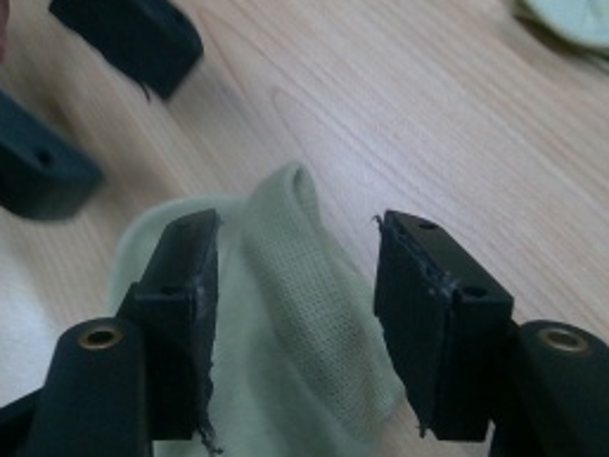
Pick the nearer of the spot at pixel (x=607, y=58) and the spot at pixel (x=138, y=192).
A. the spot at pixel (x=138, y=192) B. the spot at pixel (x=607, y=58)
A.

What's the camera's distance to the spot at pixel (x=520, y=48)?
A. 747 mm B. 193 mm C. 476 mm D. 303 mm
B.

Need depth of the spot at pixel (x=311, y=455) from the camera.
A. 126 mm B. 211 mm
A.

The spot at pixel (x=247, y=22) nearer to the lens than the spot at pixel (x=418, y=339)?
A. Yes B. No
B.

How far does the camera sit from the spot at pixel (x=370, y=107)?
A. 179 mm B. 118 mm
A.

What is the direct line distance between the spot at pixel (x=520, y=48) and the spot at pixel (x=370, y=107)?
A. 61 mm B. 13 mm C. 28 mm D. 130 mm
A.

Estimate, in the real 3D scene, the distance from the spot at pixel (x=138, y=192) to the spot at pixel (x=311, y=455).
A. 11 mm B. 93 mm C. 45 mm D. 22 mm
B.

